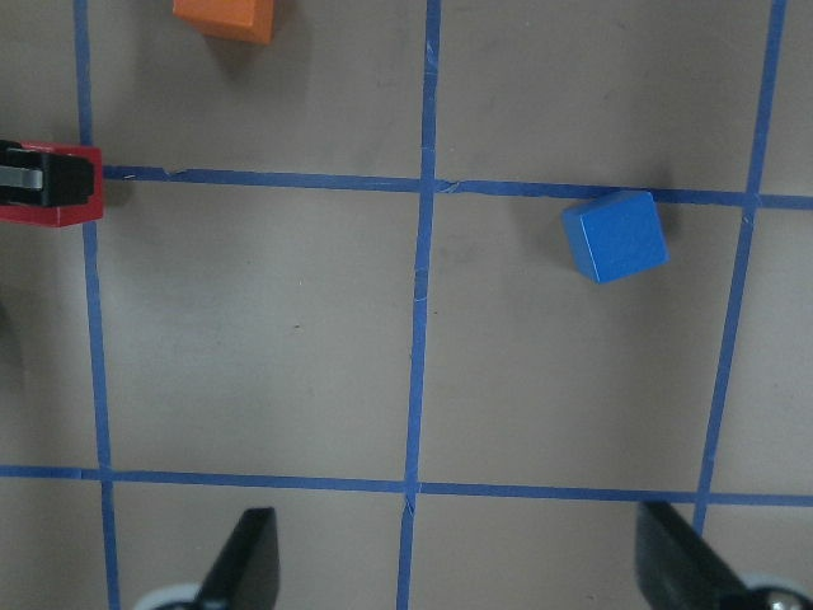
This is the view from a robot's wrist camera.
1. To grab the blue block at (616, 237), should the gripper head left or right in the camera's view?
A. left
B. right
B
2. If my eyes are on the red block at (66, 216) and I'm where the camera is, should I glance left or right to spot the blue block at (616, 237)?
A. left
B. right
B
